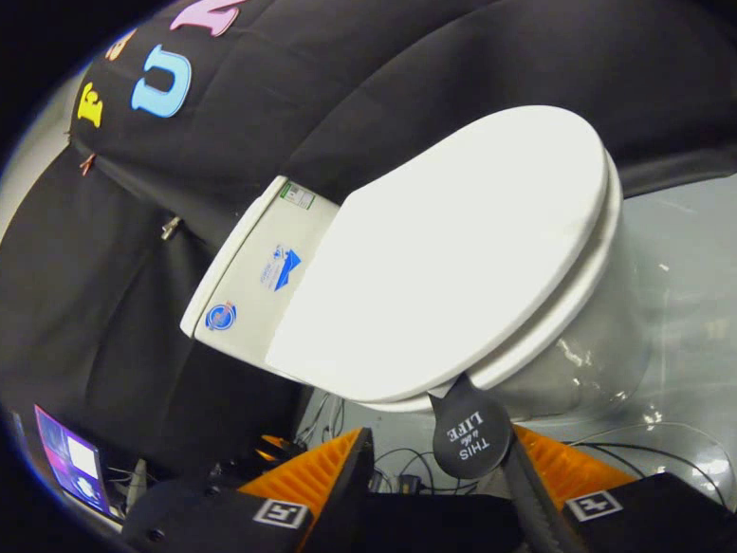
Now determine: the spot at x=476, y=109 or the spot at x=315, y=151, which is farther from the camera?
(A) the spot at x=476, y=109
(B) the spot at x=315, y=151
(B) the spot at x=315, y=151
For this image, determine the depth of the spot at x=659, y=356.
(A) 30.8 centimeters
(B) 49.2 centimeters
(A) 30.8 centimeters
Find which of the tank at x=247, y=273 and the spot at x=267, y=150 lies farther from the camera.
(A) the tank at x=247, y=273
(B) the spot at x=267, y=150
(B) the spot at x=267, y=150
